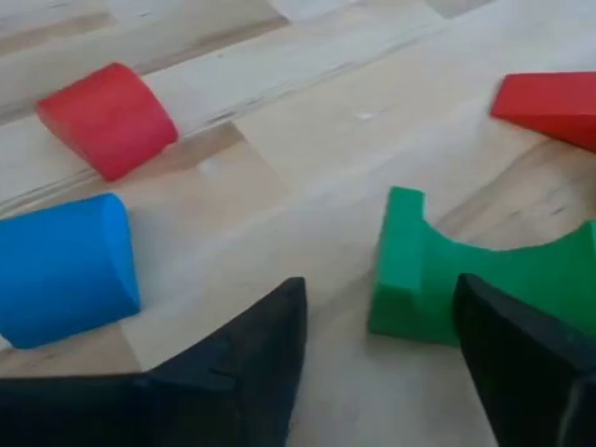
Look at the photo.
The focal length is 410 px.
Q: In a photo editor, should I drag the blue block at (x=55, y=268) left or right to bring it horizontally closer to the red wedge?
A: right
Q: In a frame centered on the red wedge with image x pointing right, is the x coordinate of the blue block at (x=55, y=268) negative or positive?
A: negative
Q: Which thirds line could the red block at (x=106, y=118) reach without crossing the centre of the frame: left or right?
A: left
Q: Adding atmospheric haze in post, where far objects fade toward gray, which of the blue block at (x=55, y=268) or the red wedge would fade more toward gray?
A: the red wedge
Q: If I tell someone to run a cable straight from the camera to one object, which needs less cable, the red wedge or the blue block at (x=55, y=268)?
A: the blue block
